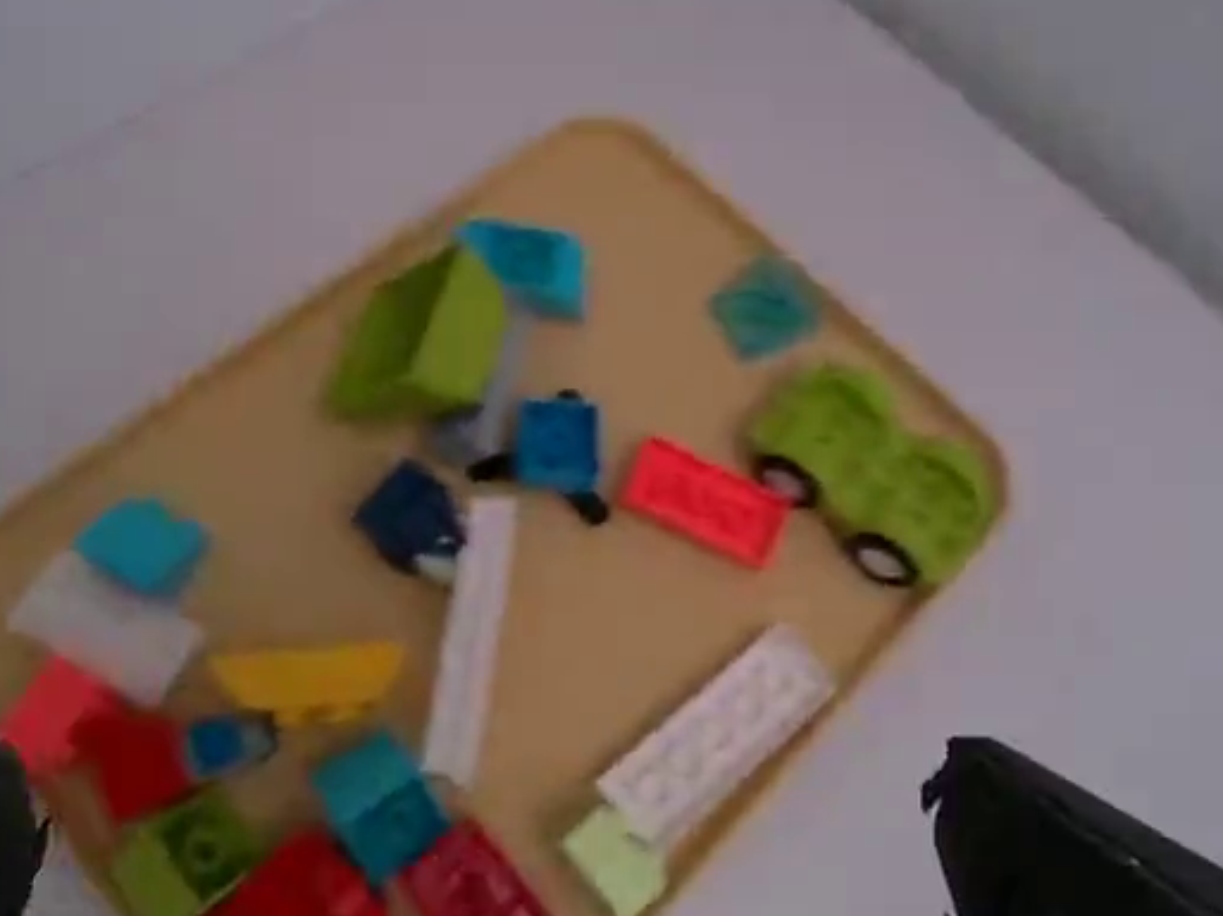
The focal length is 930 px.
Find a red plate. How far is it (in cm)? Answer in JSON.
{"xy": [704, 504], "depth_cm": 37.9}
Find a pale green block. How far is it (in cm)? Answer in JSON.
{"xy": [613, 862], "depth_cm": 30.2}
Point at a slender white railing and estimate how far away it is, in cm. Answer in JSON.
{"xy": [470, 638], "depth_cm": 31.5}
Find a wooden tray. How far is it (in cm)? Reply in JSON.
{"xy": [599, 175], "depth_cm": 45.0}
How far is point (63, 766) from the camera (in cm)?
30.3
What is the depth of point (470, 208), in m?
0.43
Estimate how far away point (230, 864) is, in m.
0.30
